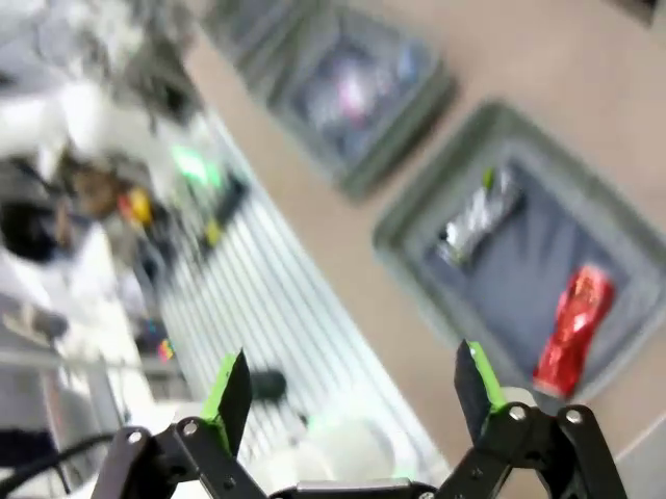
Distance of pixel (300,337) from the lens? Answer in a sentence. Pixel (300,337) sits 72.5 cm from the camera.
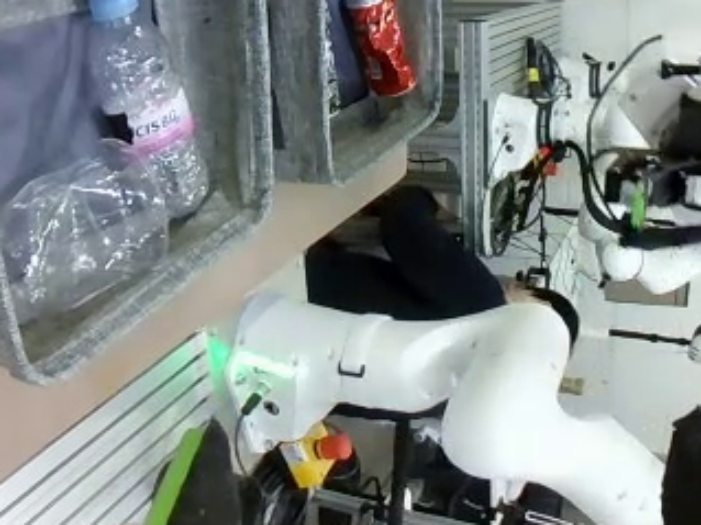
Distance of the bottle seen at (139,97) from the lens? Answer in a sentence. The bottle seen at (139,97) sits 51.1 cm from the camera.
